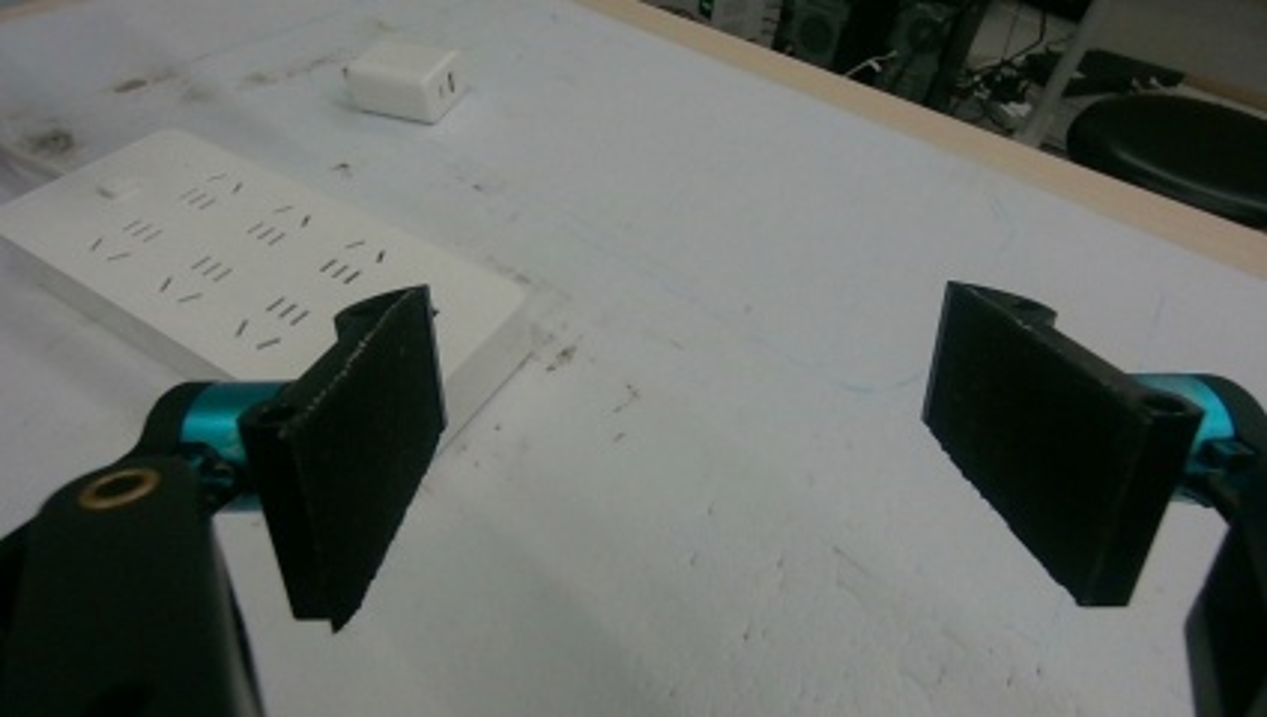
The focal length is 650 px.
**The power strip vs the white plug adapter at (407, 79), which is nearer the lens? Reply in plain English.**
The power strip is closer to the camera.

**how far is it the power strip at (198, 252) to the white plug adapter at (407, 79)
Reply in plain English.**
About 16.1 centimeters apart.

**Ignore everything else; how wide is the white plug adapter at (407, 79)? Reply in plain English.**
It measures about 4.3 centimeters.

